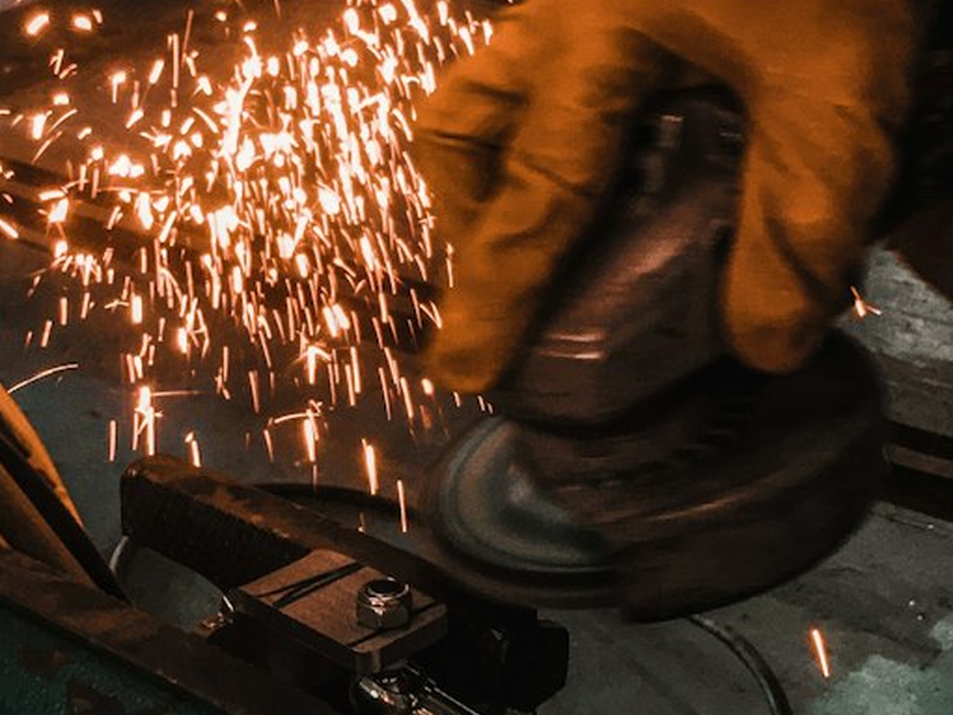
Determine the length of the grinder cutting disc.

11.8 cm

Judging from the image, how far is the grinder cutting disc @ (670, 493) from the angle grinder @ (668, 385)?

2.9 cm

